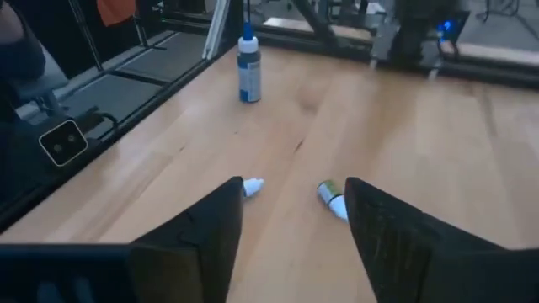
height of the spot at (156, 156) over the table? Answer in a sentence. Relative to the table, the height of the spot at (156, 156) is 0.0 cm.
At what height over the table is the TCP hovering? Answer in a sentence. To bring its tips level with the table, the hand must descend 14.8 cm.
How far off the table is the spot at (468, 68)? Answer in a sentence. Relative to the table, the height of the spot at (468, 68) is 1.9 cm.
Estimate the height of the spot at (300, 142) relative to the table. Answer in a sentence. Relative to the table, the height of the spot at (300, 142) is 0.0 cm.
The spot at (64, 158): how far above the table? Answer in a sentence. Measured up from the table, the spot at (64, 158) is at 2.3 cm.
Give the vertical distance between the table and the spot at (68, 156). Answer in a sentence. Relative to the table, the height of the spot at (68, 156) is 2.2 cm.
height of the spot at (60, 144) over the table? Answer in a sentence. Relative to the table, the height of the spot at (60, 144) is 3.8 cm.
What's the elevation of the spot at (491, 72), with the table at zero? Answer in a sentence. Measured up from the table, the spot at (491, 72) is at 1.8 cm.
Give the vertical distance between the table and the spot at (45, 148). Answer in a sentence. Relative to the table, the height of the spot at (45, 148) is 4.3 cm.
